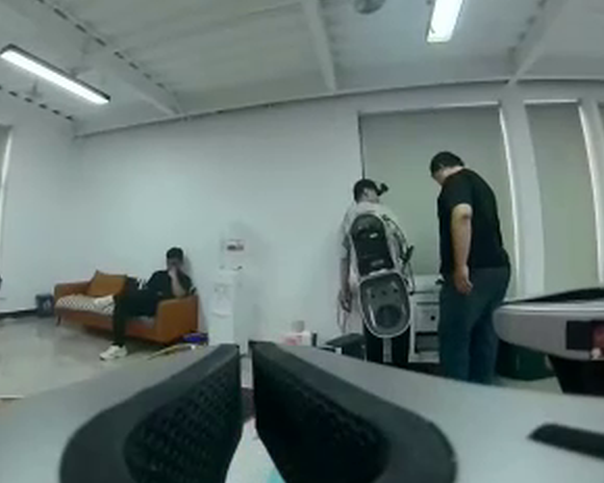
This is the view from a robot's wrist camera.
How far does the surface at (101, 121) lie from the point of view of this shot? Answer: 3402 millimetres
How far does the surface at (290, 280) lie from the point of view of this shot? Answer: 3146 millimetres
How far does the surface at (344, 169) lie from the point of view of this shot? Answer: 3073 millimetres
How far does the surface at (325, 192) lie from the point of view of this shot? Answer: 3101 millimetres
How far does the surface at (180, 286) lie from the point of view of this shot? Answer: 3069 millimetres
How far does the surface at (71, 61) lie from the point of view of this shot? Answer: 2150 millimetres
